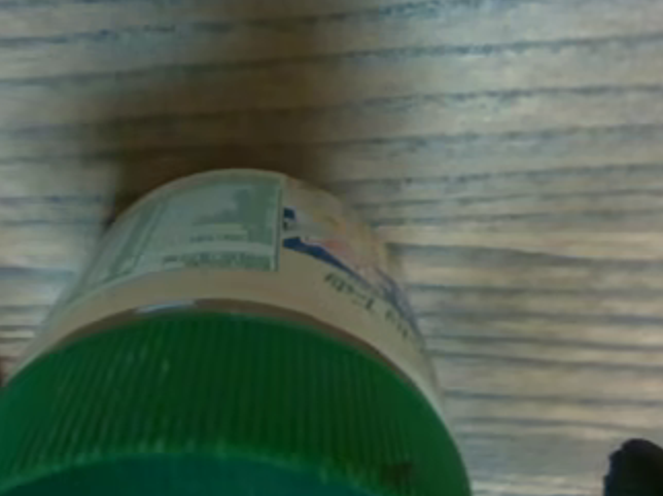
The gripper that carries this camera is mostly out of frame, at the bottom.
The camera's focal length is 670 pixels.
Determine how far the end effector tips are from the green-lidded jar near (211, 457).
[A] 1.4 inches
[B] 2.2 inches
[A]
